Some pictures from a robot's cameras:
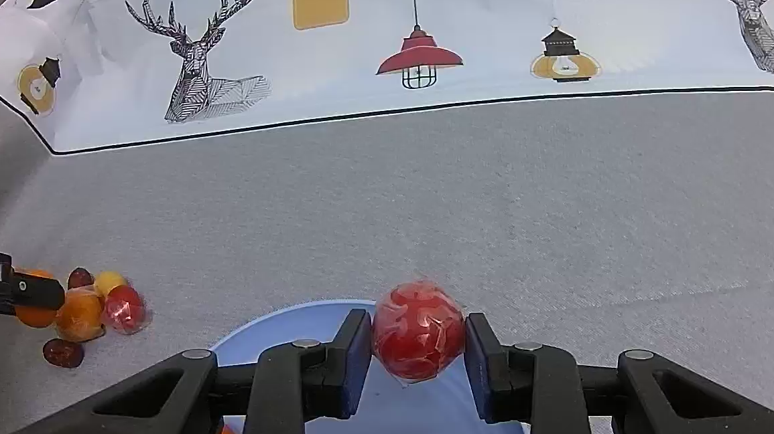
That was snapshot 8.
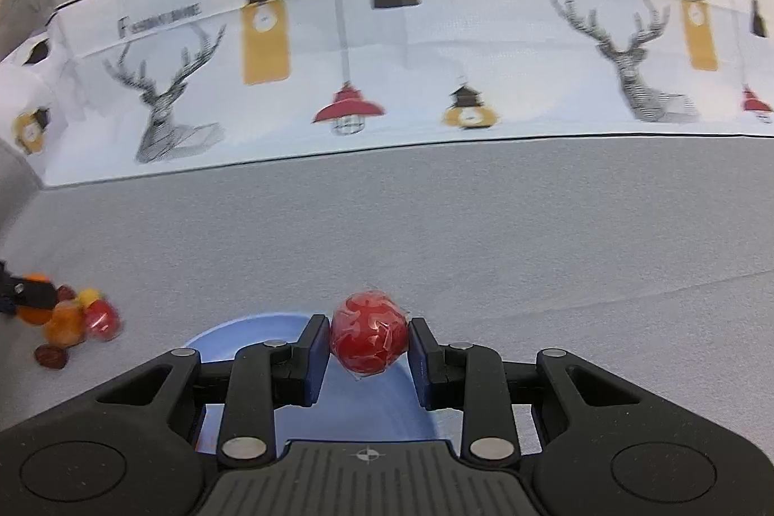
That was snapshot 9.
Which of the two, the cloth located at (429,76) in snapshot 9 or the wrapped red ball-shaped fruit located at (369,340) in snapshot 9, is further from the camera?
The cloth sits farther back.

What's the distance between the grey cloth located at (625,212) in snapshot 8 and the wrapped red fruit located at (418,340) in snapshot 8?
They're about 234 millimetres apart.

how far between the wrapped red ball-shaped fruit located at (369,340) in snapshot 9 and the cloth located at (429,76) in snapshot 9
Around 405 millimetres.

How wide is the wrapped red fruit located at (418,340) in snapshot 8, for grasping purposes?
I'd put it at 28 millimetres.

